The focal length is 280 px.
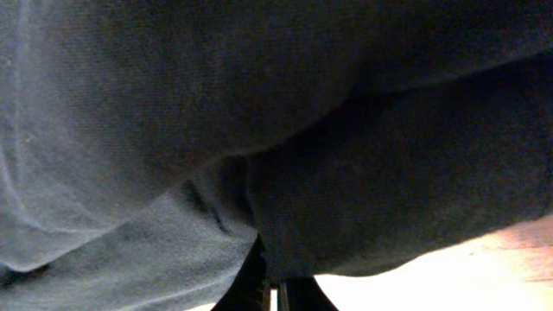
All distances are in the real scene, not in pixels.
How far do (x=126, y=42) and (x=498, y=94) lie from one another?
87 millimetres

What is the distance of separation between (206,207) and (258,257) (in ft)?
0.091

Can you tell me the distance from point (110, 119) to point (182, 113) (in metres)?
0.017

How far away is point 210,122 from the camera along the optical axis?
0.202 feet

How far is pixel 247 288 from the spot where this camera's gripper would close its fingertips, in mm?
36

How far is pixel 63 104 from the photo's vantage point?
6.5cm

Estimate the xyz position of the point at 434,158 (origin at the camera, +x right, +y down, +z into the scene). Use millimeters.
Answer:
(44, 1, 76)

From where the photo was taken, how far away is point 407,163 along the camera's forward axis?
7.6 centimetres

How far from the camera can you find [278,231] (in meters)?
0.080

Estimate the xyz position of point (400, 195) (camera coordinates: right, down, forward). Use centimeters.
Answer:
(3.5, 1.1, 7.7)

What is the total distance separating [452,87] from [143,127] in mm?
76

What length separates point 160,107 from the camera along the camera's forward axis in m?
0.061

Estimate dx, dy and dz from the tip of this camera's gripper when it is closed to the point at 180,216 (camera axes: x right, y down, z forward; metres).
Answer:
(-0.032, -0.013, 0.002)

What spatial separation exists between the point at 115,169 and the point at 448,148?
8.6 cm

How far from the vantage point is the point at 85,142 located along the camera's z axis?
0.219 feet

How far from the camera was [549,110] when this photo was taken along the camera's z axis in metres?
0.069

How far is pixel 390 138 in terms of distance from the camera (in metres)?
0.075

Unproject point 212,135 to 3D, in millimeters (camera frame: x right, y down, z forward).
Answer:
(-14, -4, 63)

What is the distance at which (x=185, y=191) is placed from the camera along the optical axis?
9.2 cm

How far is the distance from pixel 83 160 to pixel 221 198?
0.128ft

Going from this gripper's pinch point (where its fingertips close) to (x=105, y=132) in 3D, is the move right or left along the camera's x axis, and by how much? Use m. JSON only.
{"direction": "left", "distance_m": 0.039}
